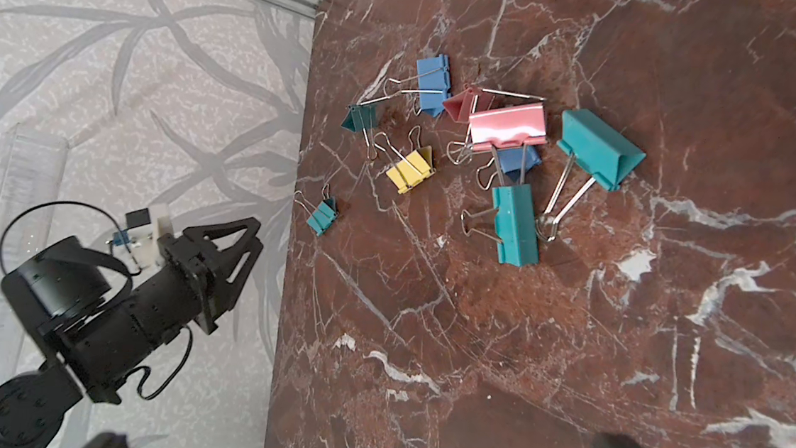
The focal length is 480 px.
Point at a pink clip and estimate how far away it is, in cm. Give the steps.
Pixel: (503, 127)
Opposite edges: (470, 131), (544, 123)
Size in the image = sqrt((544 - 470)**2 + (131 - 123)**2) = 74 px
Actual size ~ 5.0 cm
Depth = focal length * actual size / size in the image = 480 * 5.0 / 74 = 32.4 cm
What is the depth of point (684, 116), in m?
0.260
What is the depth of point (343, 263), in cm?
57.6
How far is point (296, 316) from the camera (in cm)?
67.2
